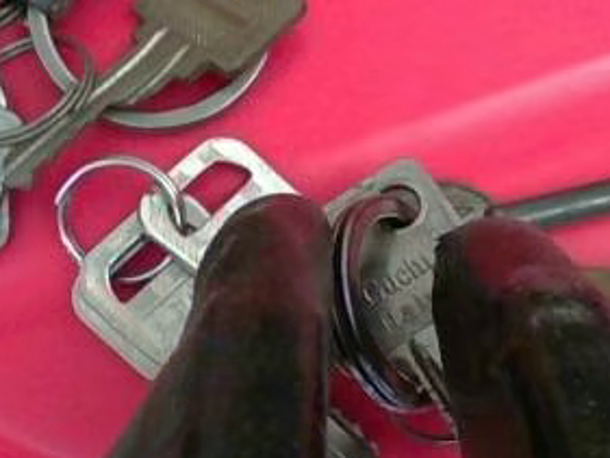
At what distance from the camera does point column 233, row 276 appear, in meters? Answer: 0.086 meters
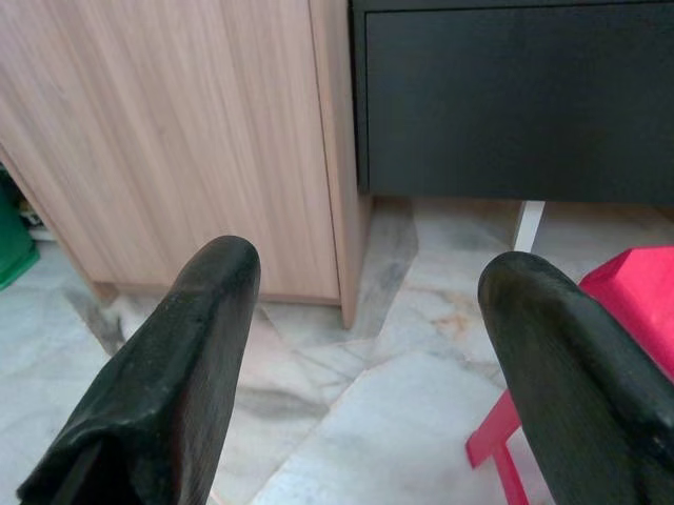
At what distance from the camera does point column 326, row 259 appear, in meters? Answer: 0.753 meters
